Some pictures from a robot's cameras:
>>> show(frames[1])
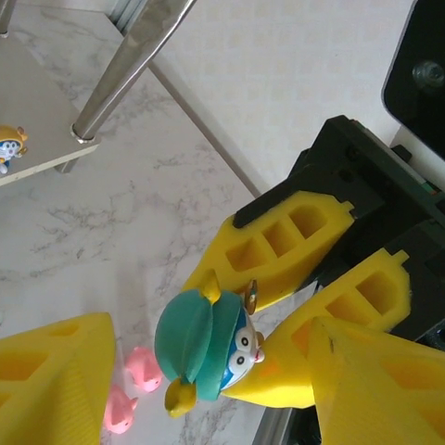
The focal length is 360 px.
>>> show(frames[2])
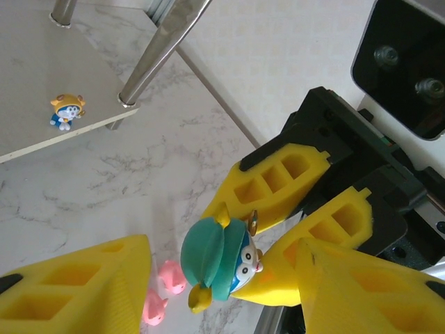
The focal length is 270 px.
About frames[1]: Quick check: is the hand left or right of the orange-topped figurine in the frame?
Right
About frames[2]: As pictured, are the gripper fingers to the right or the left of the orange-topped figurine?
Right
